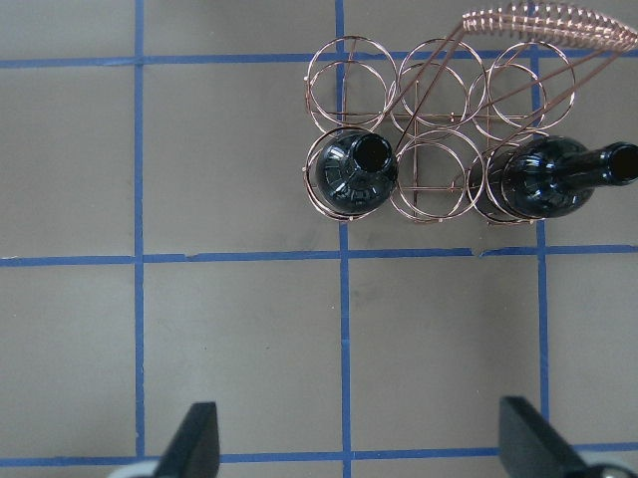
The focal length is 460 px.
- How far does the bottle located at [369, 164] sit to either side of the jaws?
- right: 0.7in
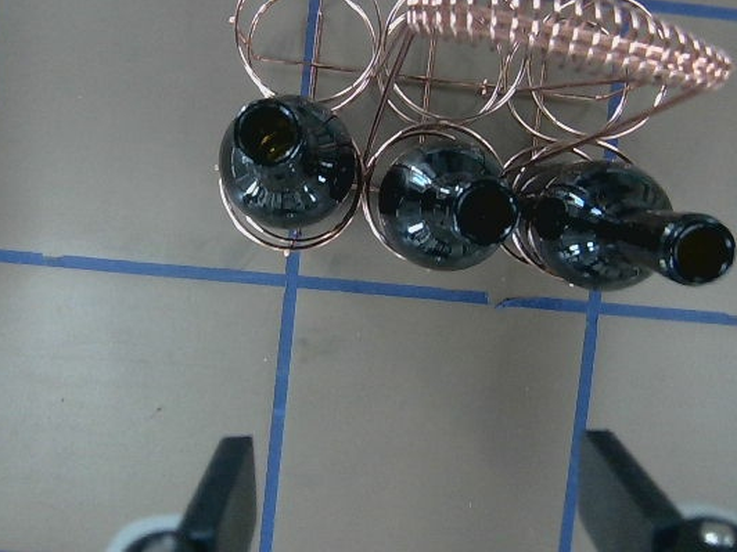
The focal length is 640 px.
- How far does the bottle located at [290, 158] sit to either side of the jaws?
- left: 1.6in
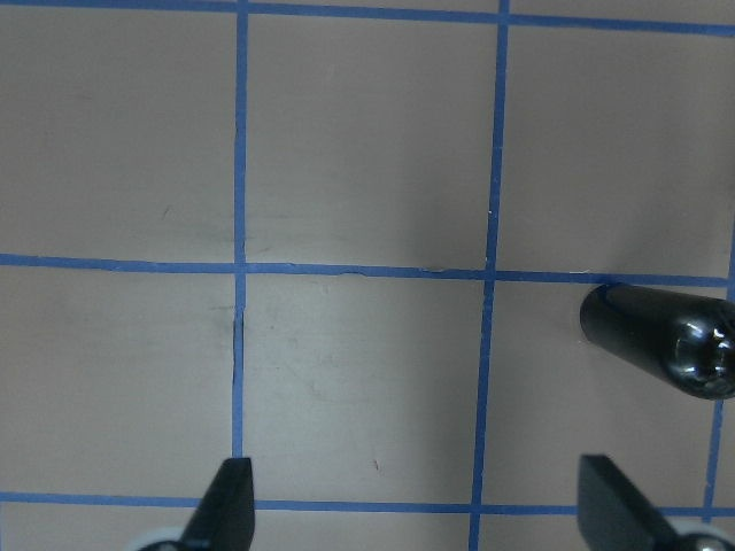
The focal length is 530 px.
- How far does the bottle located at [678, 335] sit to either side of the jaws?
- right: 7.8in
